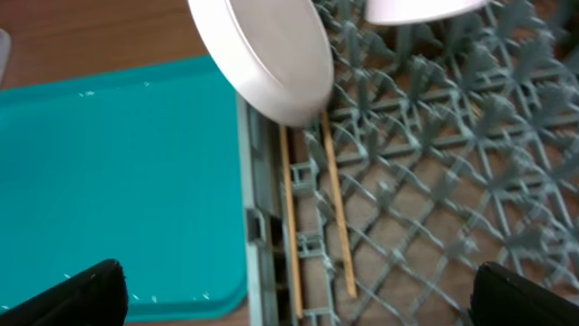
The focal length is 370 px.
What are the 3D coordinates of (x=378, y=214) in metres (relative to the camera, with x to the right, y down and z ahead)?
(0.089, 0.051, 0.364)

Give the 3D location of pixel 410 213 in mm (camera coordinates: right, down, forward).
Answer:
(120, 49, 359)

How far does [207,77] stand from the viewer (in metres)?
0.469

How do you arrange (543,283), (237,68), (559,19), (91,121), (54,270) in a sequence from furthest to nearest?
(91,121) → (54,270) → (559,19) → (543,283) → (237,68)

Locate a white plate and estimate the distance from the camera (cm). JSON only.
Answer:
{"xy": [262, 29], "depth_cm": 28.4}

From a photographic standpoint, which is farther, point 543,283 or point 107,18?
point 107,18

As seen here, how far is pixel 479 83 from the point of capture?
0.373m

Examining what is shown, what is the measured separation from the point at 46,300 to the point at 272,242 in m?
0.270

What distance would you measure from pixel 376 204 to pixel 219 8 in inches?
9.01

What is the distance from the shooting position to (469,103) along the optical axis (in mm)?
363

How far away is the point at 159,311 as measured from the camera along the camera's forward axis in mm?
379

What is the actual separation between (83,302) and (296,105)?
0.237 meters

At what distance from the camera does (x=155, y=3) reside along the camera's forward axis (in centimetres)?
53.4

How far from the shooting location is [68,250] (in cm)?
44.0

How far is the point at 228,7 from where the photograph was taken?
0.833 feet

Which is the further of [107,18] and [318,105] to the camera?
[107,18]

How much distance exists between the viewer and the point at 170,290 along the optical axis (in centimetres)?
39.6

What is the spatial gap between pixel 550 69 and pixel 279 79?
0.930 ft
